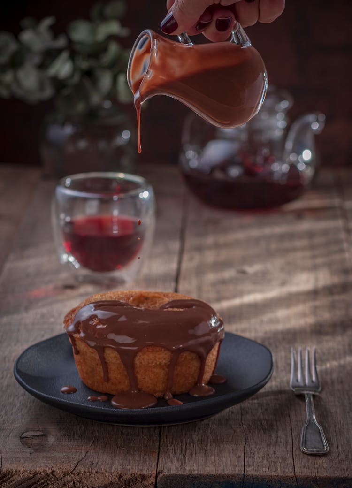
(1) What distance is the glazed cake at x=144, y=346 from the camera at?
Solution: About 77.0 centimeters.
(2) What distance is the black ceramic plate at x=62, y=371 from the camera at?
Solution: About 81.5 centimeters.
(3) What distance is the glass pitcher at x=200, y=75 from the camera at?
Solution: About 77.5 centimeters.
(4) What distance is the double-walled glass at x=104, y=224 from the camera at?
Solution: About 103.2 centimeters.
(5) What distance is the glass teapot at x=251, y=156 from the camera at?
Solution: About 127.4 centimeters.
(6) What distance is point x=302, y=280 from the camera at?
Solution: About 108.5 centimeters.
